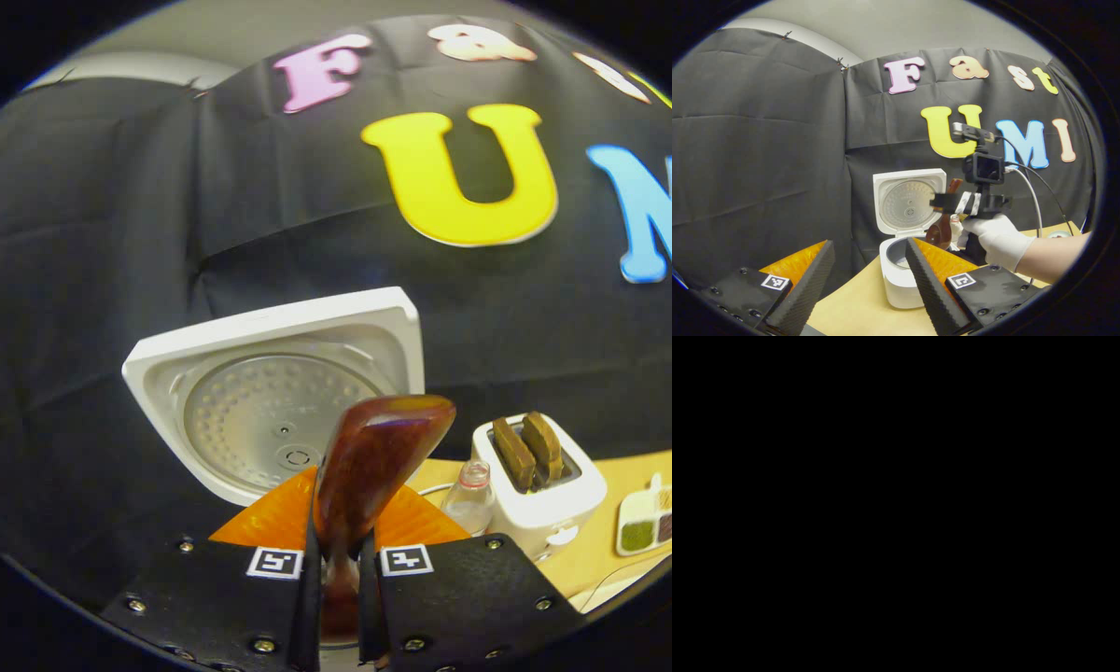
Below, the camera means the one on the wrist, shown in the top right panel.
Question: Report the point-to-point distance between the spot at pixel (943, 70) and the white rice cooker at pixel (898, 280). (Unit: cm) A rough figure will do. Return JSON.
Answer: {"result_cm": 130}

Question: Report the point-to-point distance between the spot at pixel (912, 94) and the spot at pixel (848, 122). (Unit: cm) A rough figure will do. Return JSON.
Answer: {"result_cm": 52}

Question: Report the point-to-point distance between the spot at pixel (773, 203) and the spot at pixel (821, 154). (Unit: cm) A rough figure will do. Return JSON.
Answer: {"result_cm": 44}

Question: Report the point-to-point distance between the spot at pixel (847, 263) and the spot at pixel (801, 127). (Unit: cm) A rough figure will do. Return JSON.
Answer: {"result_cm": 112}

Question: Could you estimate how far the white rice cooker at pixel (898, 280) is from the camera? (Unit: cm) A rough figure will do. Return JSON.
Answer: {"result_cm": 31}

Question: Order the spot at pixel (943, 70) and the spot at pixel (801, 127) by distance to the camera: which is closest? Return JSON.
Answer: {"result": "spot at pixel (801, 127)"}

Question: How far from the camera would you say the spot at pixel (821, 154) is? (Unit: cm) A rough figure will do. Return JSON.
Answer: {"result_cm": 87}

